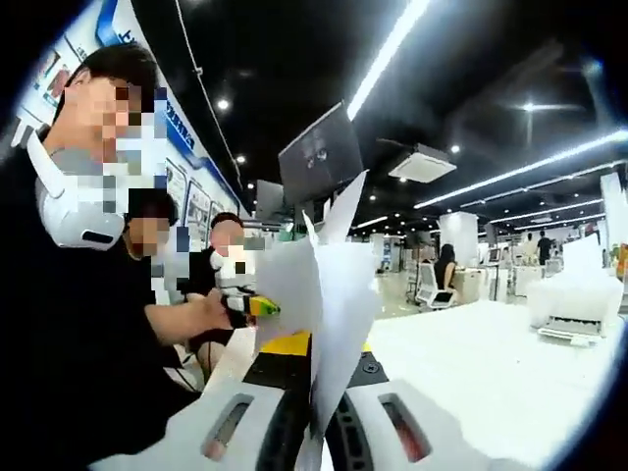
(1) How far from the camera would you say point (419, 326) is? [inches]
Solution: 23.1 inches
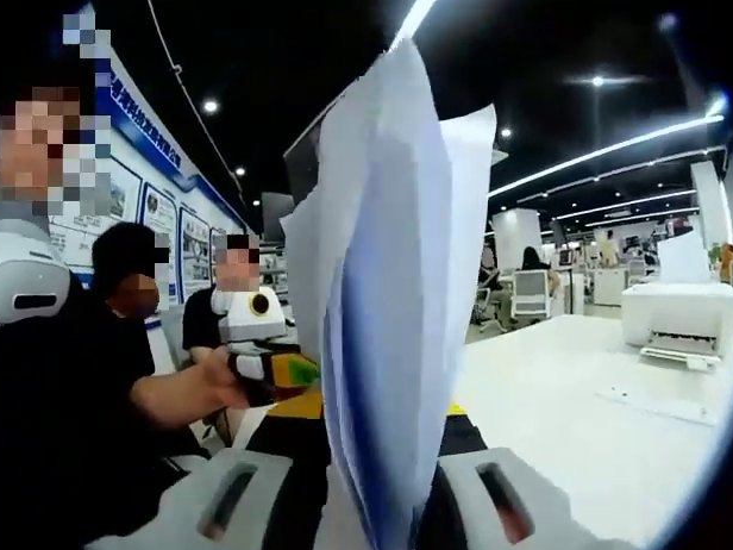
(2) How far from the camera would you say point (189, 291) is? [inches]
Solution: 89.7 inches
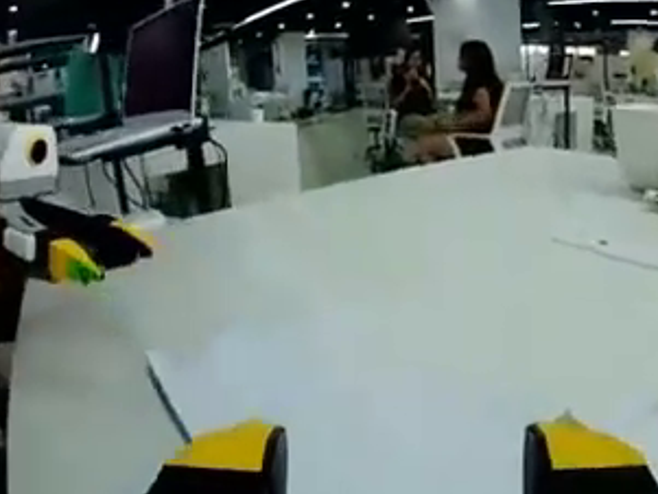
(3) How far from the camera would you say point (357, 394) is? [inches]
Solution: 11.1 inches
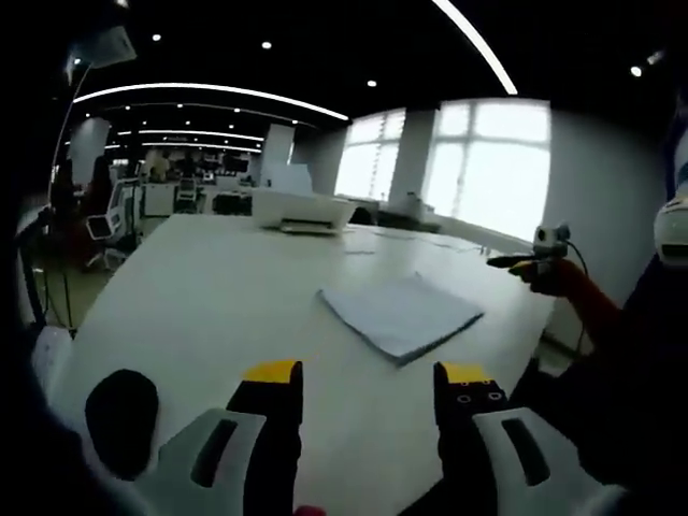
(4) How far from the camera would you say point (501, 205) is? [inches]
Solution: 90.9 inches
